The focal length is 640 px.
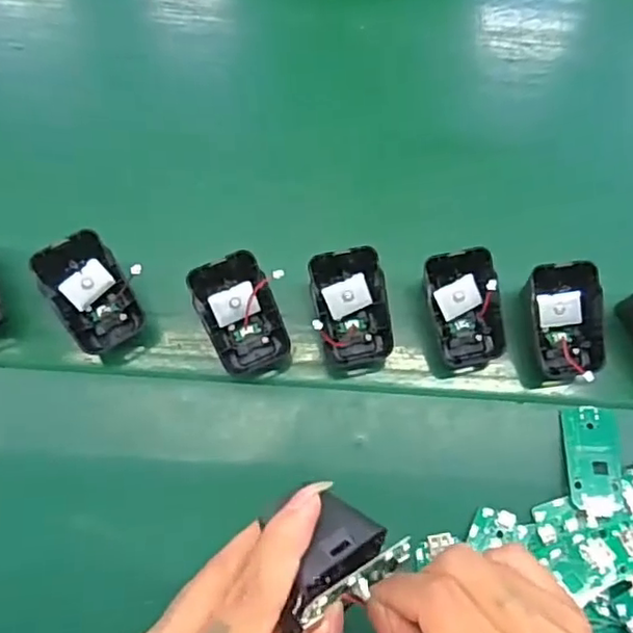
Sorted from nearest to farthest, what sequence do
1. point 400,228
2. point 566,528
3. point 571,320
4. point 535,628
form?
point 535,628 → point 566,528 → point 571,320 → point 400,228

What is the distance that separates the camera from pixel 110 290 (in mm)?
406

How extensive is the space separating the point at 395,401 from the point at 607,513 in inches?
5.38

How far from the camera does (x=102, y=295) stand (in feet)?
1.327

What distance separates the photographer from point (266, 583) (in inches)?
8.92

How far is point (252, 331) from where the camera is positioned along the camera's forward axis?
40.1 cm

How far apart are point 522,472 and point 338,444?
111 mm

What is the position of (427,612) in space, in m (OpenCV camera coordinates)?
(0.041, 0.109, 0.233)

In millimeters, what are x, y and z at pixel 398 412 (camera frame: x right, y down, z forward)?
(50, 58, 384)

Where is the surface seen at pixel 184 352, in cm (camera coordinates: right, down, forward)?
(-8.4, 2.3, 41.2)

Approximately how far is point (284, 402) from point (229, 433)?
0.124 feet

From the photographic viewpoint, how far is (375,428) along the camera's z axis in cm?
38.1

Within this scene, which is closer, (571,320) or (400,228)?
(571,320)

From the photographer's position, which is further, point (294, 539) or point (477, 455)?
point (477, 455)

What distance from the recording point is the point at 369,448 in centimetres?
37.8

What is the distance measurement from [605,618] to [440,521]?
10.0cm

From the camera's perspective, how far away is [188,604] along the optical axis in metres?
0.241

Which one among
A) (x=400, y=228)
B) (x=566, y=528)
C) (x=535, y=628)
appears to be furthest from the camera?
(x=400, y=228)

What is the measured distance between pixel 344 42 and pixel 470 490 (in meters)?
0.467

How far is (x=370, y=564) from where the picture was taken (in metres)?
0.266

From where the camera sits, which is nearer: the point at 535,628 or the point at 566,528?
the point at 535,628

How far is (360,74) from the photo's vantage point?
666 mm

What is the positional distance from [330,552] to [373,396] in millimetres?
160
